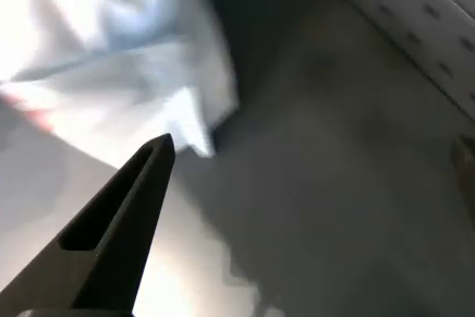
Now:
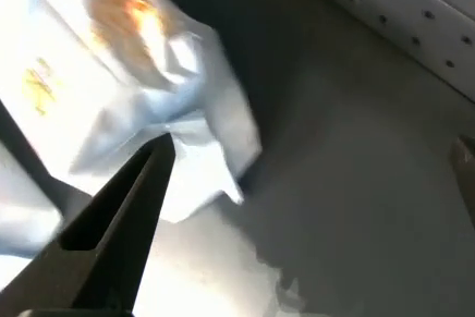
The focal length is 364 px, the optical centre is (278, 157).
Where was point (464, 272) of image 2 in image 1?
[359, 207]
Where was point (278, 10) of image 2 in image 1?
out of view
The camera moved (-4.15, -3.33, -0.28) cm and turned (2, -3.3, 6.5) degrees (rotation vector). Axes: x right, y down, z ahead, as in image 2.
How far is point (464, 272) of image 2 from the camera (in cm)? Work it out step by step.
Match in image 1: (359, 207)
Lens distortion: small
Corrected for the turn = (359, 207) rotated by (-2, 3.3, -6.5) degrees = (388, 210)
Shift in x = 388 - 464 = -76 px
Pixels from centre = 388 - 278 = 110 px
Depth = (focal length × move right - pixels from centre × move ahead) / shift = (364 × (-4.15) - 110 × (-0.28)) / (-76) = (-1510.6 - (-30.8)) / (-76) = -1479.8 / (-76) = 19.5 cm
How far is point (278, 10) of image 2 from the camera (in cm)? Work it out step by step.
Match in image 1: out of view, so can't triangulate
Estimated depth ≈ 24.5 cm
